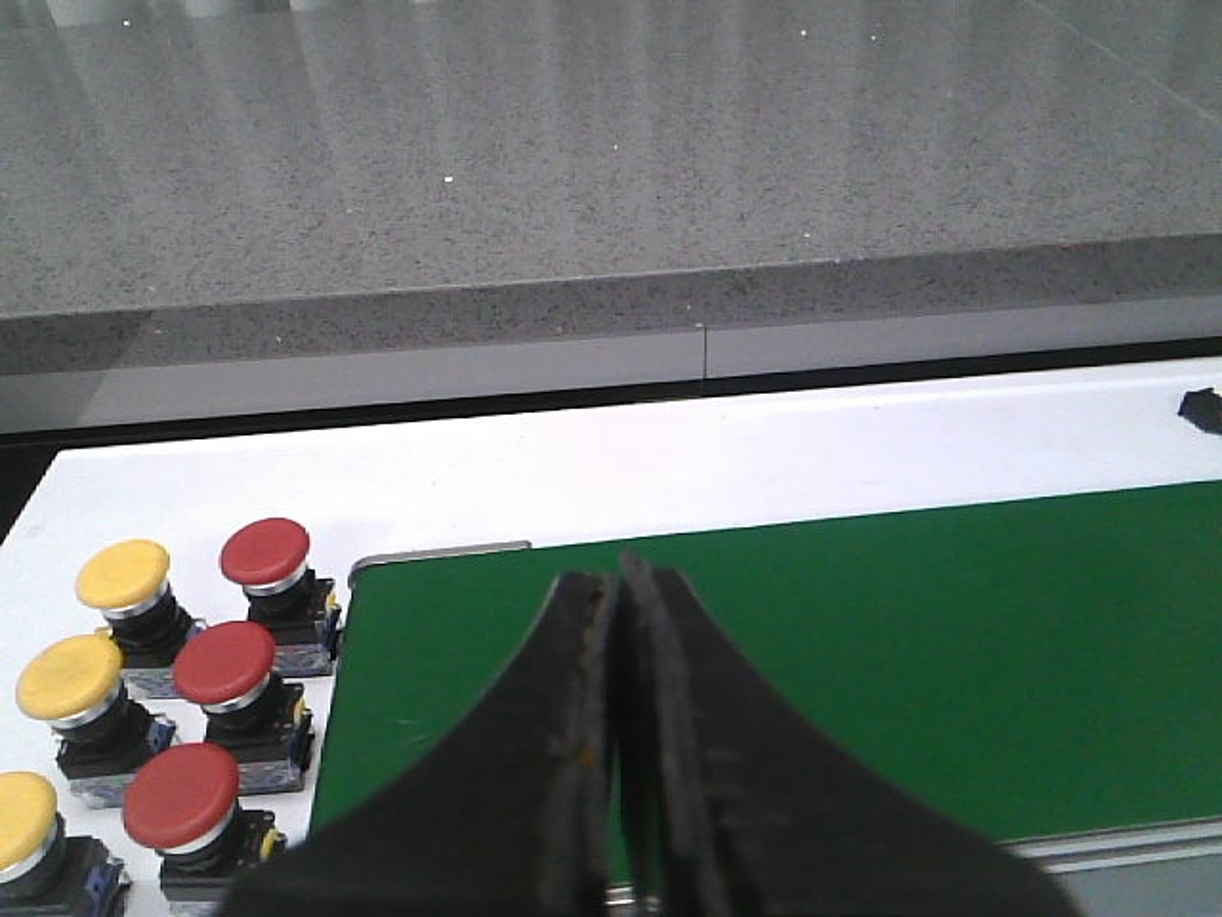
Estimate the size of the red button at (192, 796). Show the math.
Physical size ~ 3.7 cm
Endpoints: (126, 796), (235, 796)
Size in the image = 235 - 126 = 109 px
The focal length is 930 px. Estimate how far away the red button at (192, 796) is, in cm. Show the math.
Distance = focal length * physical size / size in the image = 930 * 3.7 / 109 = 31.6 cm
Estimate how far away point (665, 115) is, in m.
0.74
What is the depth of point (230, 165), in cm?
70.0
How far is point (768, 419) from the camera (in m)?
0.58
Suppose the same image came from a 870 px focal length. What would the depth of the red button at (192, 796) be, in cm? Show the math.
Distance = focal length * physical size / size in the image = 870 * 3.7 / 109 = 29.5 cm
